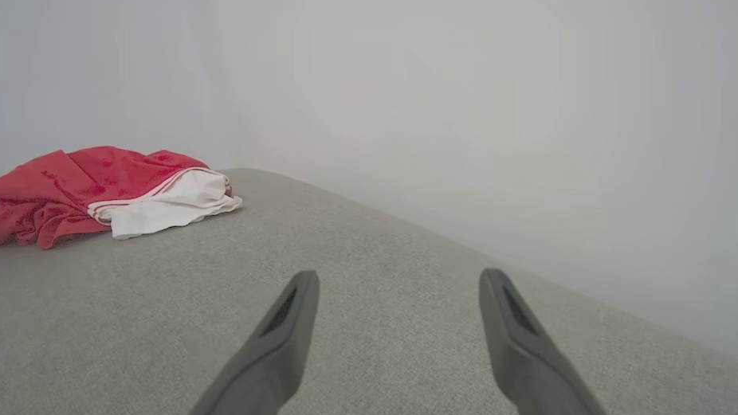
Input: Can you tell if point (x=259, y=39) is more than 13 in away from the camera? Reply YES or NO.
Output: YES
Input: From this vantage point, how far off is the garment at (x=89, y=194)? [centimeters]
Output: 44.0 cm
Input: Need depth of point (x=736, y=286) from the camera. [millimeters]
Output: 363 mm
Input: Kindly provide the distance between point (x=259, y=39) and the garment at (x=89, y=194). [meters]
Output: 0.399 m
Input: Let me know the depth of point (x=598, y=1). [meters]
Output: 0.360 m
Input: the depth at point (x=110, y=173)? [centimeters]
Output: 45.8 cm
